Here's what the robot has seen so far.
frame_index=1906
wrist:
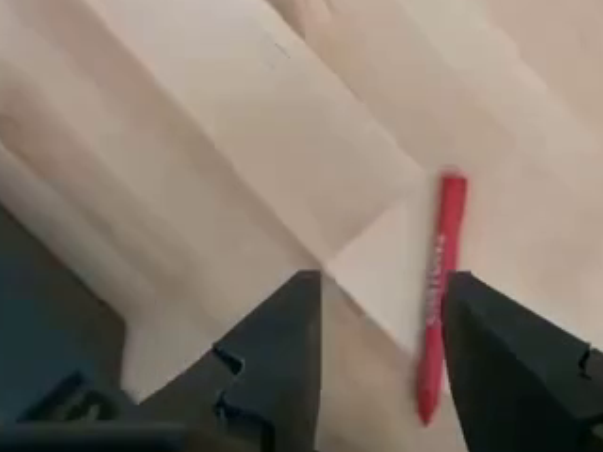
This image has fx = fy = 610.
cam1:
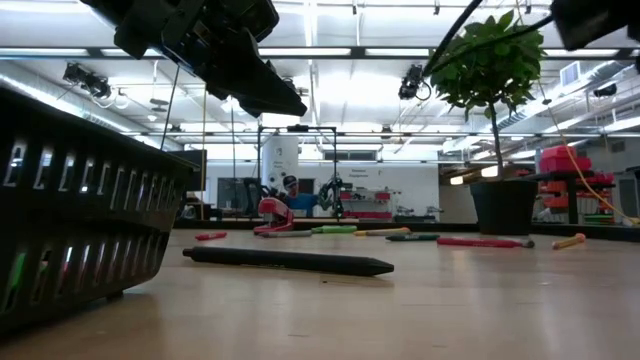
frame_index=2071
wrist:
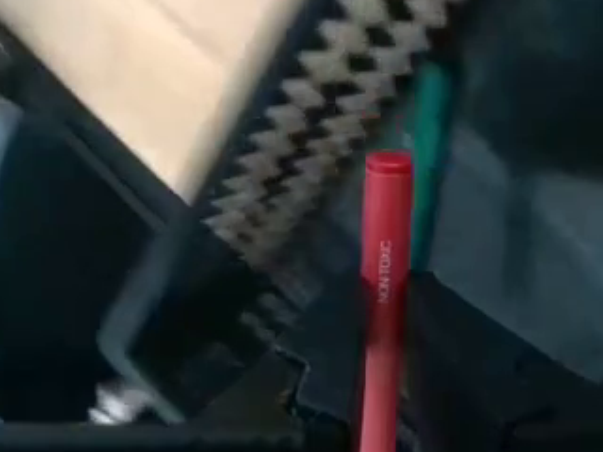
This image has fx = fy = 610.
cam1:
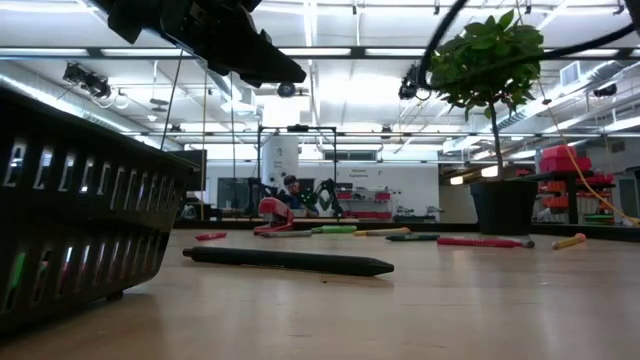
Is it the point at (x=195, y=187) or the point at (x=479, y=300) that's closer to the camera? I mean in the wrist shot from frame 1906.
The point at (x=479, y=300)
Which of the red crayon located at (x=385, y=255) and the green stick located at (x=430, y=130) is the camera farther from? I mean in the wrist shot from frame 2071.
The green stick
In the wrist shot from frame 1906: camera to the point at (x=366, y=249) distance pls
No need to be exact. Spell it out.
Twenty centimetres
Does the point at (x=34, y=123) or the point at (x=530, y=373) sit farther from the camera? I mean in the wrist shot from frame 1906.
The point at (x=34, y=123)
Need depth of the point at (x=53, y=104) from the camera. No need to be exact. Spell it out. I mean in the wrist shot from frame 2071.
Twenty-three centimetres
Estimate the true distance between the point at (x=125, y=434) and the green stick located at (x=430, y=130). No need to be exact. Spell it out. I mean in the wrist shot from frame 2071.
Twelve centimetres
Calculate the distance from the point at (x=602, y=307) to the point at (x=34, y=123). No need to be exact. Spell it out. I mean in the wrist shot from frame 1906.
Twenty centimetres
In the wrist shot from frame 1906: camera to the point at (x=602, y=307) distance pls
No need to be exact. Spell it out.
Twenty centimetres
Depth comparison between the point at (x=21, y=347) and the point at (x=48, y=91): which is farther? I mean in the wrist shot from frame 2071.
The point at (x=21, y=347)
